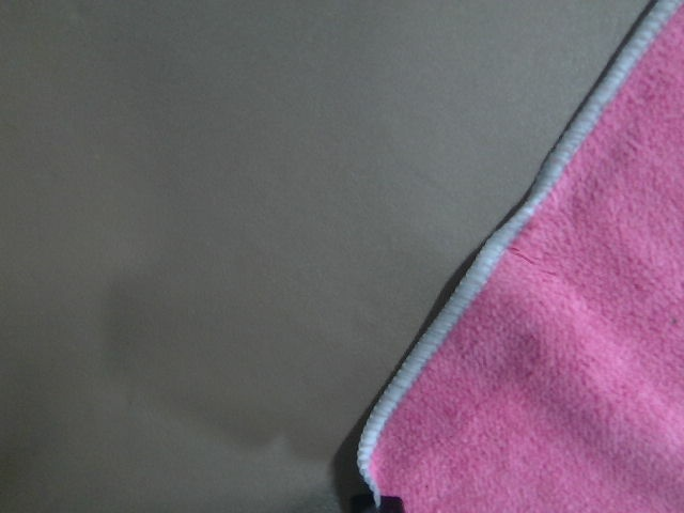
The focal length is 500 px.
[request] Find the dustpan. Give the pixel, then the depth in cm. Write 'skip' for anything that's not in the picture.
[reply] skip
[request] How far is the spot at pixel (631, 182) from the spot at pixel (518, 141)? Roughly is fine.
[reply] Roughly 4 cm.
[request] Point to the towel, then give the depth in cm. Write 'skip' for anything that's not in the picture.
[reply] (566, 374), 16 cm
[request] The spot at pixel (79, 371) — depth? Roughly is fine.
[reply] 16 cm or so.
